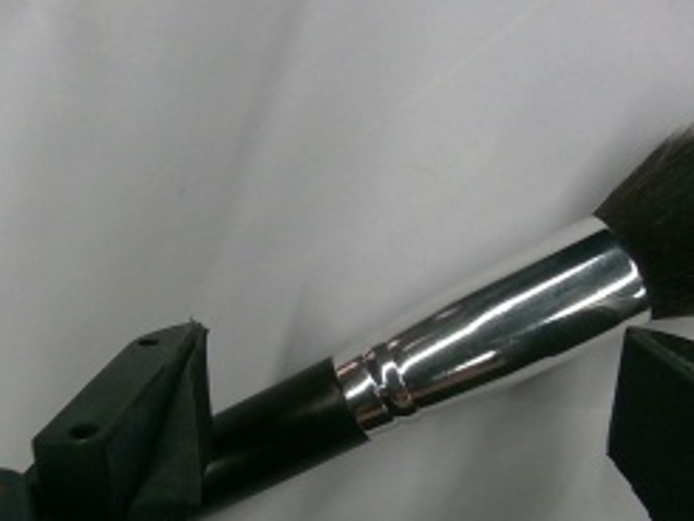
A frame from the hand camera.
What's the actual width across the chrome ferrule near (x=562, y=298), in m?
Roughly 0.016 m.
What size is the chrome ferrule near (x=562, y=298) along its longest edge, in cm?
close to 5.1 cm
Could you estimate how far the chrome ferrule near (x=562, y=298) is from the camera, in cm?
Approximately 9.7 cm.
